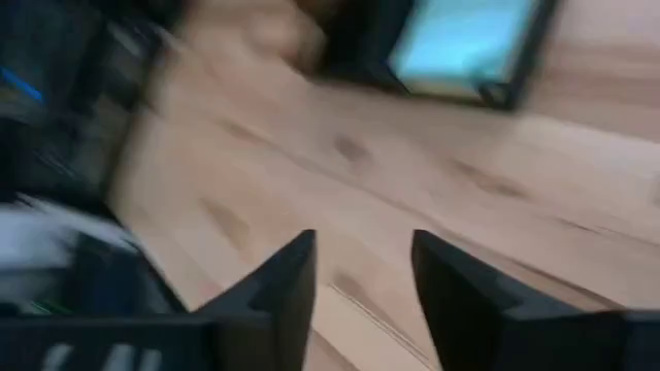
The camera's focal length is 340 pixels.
Of the two, point 207,299 and point 269,276, the one nearest the camera is point 269,276.
The estimated depth of point 287,282 from the camera is 3 inches.
The distance between the lens and point 397,247 is 10 inches.
The estimated depth of point 137,105 from the camera is 22 inches.
Point 634,80 has a depth from the camera of 7 inches.
As the crow flies, point 207,299 to point 634,80 is 16 inches.
Point 461,146 has a depth from the camera of 9 inches.
